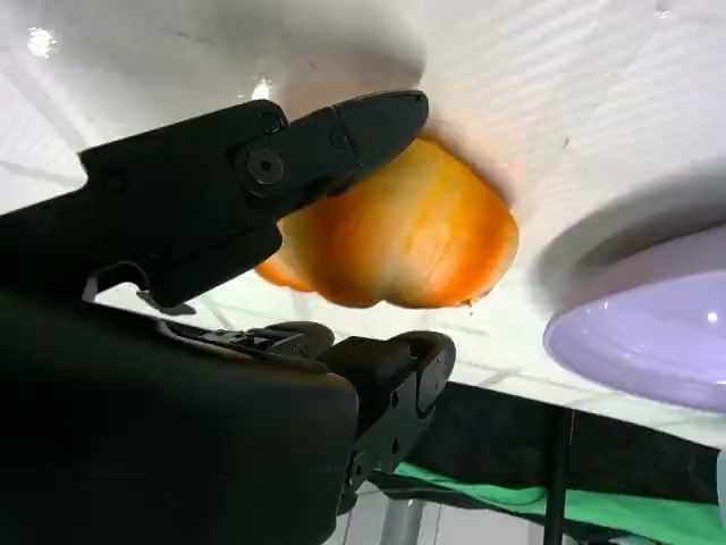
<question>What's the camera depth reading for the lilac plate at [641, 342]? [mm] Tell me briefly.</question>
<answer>234 mm or so.</answer>
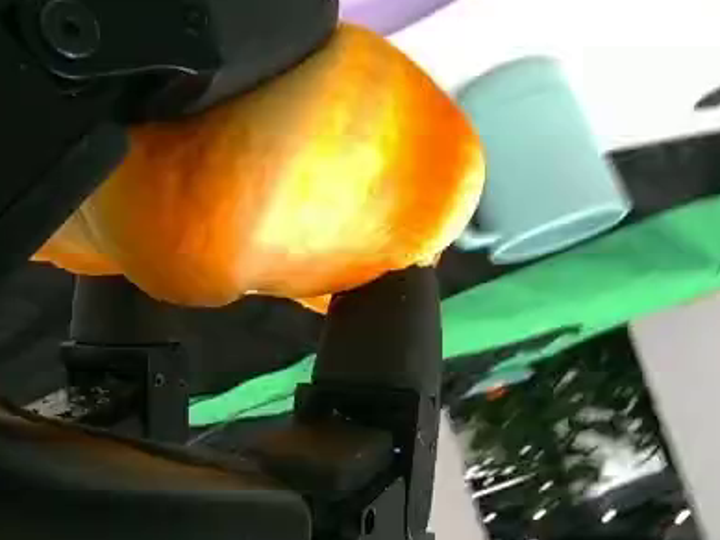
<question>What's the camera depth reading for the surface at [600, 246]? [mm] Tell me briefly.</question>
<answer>862 mm or so.</answer>
